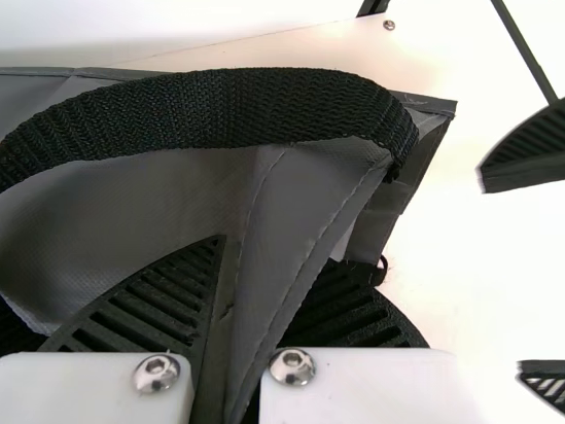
Input: Out of point (557, 237) and point (536, 411), which is closer in? Tell me briefly.
Output: Going with point (536, 411).
Input: I'd like the distance from the camera to point (419, 227). In meters, please. Answer in a sentence.
Output: It's roughly 0.412 m from the lens.
Input: How far is point (0, 21) from me, looking through this camera (meters)? Answer in a sentence.
Output: It's roughly 0.303 m from the lens.
Input: What's the camera's distance to point (555, 415) (meters)? Tell me briefly.
Output: 0.387 m, roughly.
